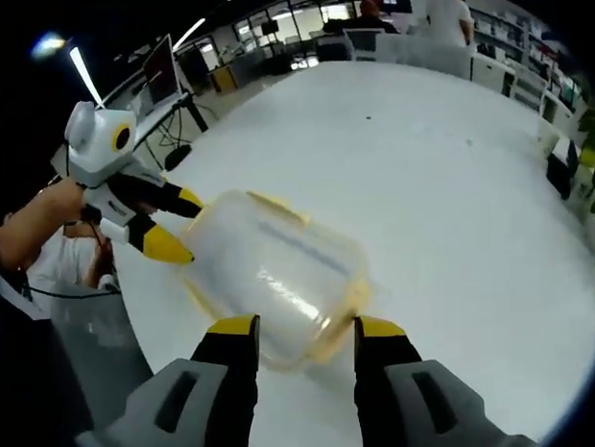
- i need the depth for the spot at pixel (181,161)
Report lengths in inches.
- 19.4 in.
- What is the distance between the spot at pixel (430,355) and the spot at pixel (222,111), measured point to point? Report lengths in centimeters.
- 375.8 cm.
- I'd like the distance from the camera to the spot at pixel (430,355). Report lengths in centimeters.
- 12.6 cm.
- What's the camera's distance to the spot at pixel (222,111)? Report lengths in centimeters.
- 293.8 cm.
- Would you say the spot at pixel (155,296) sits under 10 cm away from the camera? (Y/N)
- N.
